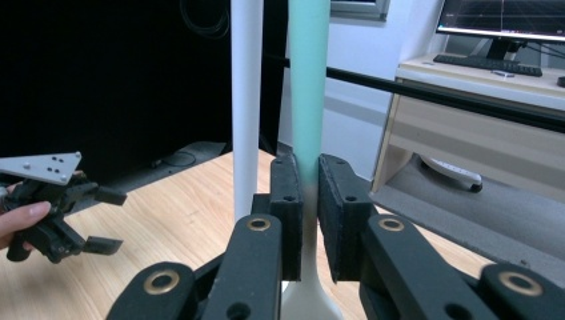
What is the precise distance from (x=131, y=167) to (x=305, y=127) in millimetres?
1617

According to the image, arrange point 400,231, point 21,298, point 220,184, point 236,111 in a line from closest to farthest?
point 400,231
point 236,111
point 21,298
point 220,184

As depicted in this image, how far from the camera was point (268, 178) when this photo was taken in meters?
0.671

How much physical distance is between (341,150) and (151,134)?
106.1cm

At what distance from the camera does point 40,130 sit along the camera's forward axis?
1135 mm

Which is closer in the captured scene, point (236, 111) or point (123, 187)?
point (236, 111)

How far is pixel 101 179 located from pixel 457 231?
5.830ft

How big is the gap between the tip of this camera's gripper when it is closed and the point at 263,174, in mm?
578

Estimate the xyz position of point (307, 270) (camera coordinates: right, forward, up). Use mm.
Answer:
(11, 124, -47)

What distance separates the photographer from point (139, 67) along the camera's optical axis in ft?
4.357

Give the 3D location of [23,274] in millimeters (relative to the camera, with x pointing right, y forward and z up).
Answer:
(-369, 411, -163)

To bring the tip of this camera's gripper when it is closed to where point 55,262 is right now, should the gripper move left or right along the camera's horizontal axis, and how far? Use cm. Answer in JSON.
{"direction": "left", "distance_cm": 26.0}

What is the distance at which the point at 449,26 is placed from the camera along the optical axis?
1466 mm

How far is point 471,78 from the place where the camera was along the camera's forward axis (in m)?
1.157

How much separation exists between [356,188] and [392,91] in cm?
112.6

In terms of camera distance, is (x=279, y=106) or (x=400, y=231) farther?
(x=279, y=106)

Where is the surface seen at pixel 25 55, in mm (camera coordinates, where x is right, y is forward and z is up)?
(-901, 1014, 367)

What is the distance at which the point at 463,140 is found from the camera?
129.4 cm

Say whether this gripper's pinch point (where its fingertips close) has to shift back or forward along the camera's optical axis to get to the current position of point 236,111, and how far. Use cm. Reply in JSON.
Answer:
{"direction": "forward", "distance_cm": 8.2}

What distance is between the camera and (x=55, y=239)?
0.326 meters

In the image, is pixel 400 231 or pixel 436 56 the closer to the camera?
pixel 400 231

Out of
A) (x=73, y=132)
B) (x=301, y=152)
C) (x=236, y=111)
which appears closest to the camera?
(x=301, y=152)

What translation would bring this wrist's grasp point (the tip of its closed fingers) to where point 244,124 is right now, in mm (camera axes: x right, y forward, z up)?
(-34, 86, 30)

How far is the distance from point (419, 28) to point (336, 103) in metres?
0.532

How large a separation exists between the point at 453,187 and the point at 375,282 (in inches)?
79.89

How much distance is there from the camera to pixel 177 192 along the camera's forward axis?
0.607 meters

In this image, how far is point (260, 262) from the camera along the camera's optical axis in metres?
0.057
